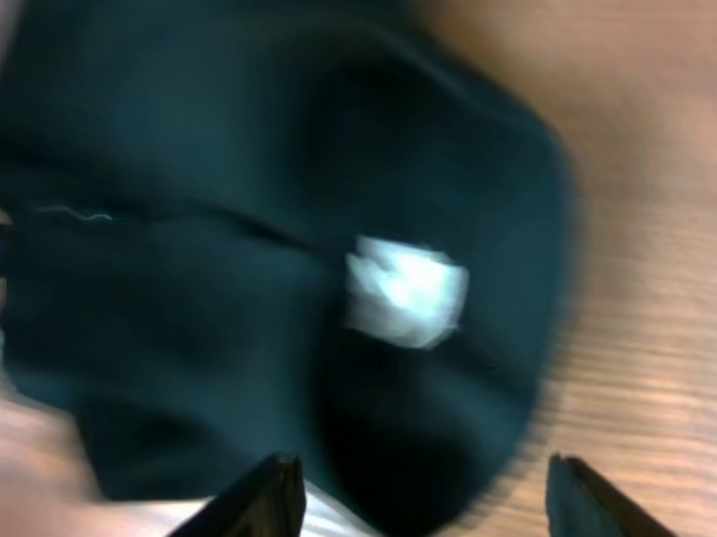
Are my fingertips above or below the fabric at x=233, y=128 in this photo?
Below.

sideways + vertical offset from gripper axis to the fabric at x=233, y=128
Left: 7.1 cm, then up: 4.1 cm.

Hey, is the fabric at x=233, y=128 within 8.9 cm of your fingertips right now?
Nope.

